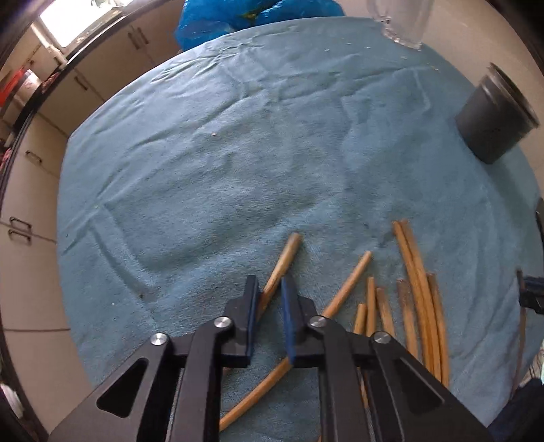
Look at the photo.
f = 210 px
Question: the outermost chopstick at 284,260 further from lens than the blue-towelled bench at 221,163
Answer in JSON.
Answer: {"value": false}

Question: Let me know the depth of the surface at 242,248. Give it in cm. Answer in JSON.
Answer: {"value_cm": 13.5}

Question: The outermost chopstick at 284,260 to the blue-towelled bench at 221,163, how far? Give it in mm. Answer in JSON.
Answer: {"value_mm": 88}

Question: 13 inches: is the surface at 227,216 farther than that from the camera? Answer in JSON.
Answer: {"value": false}

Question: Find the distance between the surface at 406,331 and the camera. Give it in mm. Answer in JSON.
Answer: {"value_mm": 106}

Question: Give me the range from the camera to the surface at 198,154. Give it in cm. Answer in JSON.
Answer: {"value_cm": 15.9}

